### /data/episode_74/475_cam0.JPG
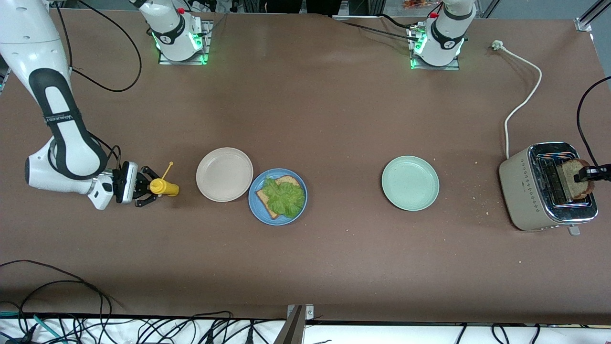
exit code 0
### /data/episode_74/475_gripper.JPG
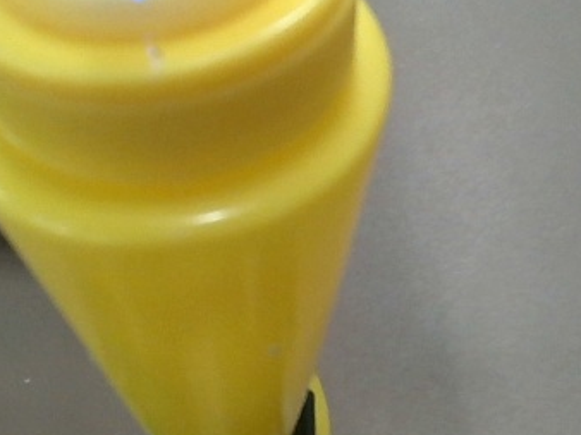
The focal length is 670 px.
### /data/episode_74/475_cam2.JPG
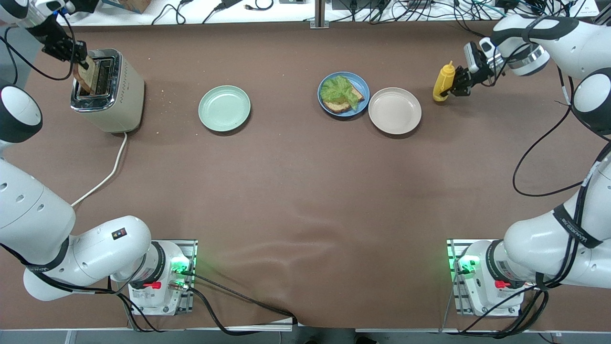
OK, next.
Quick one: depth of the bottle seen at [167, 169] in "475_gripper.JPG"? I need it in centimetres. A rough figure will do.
6 centimeters
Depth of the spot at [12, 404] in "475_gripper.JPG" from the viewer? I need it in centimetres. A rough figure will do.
21 centimeters
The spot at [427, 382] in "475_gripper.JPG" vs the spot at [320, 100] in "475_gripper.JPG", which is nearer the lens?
the spot at [320, 100] in "475_gripper.JPG"
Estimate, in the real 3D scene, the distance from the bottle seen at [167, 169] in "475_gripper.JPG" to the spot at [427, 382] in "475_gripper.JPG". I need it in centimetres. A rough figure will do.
15 centimeters
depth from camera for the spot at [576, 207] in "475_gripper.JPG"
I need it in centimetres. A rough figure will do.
21 centimeters
